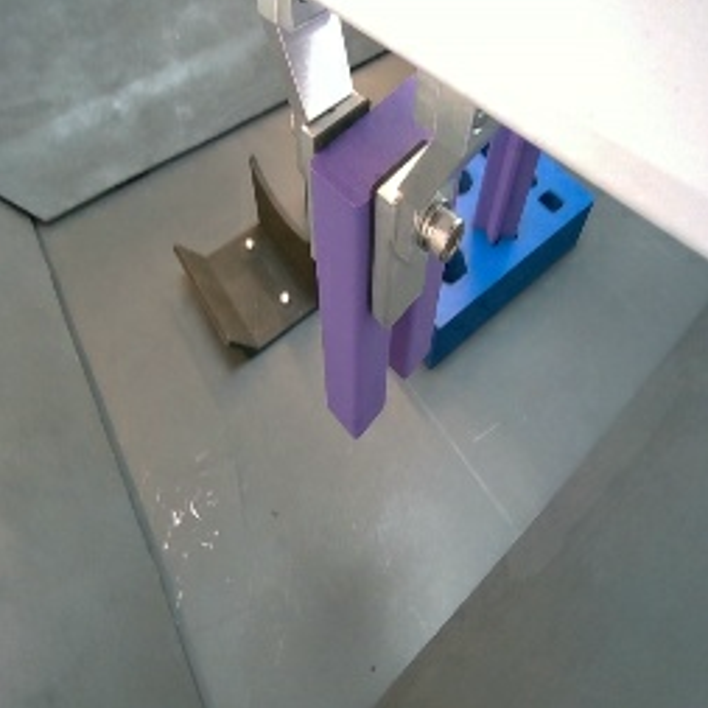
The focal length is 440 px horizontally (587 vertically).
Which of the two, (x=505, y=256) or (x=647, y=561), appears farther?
(x=505, y=256)

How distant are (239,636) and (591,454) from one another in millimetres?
314

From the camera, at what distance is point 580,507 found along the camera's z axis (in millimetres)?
341

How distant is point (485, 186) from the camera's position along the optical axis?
0.418m

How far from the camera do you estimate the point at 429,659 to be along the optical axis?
0.307m

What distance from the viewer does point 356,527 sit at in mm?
363

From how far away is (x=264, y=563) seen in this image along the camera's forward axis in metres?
0.349

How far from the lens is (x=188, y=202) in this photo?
0.535m

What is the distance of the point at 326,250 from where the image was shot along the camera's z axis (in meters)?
0.139

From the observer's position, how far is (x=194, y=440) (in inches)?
15.55

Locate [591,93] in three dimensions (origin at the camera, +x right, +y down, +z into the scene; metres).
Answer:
(0.034, -0.028, 0.062)

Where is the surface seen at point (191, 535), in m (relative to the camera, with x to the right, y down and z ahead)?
(-0.134, 0.113, 0.357)

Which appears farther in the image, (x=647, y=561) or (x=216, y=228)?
(x=216, y=228)

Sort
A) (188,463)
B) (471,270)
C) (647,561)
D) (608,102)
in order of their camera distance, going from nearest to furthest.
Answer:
1. (608,102)
2. (647,561)
3. (188,463)
4. (471,270)

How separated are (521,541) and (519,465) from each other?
0.057 metres

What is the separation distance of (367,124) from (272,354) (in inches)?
12.63

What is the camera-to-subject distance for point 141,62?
544 millimetres

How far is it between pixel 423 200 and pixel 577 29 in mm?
52

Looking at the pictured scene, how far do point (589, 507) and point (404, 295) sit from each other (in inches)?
10.75

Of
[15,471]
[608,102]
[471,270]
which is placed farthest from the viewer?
[471,270]

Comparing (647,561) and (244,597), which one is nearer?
(647,561)

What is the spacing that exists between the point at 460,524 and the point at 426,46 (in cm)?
33.1

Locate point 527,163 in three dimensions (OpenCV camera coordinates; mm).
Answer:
(154, -127, 389)
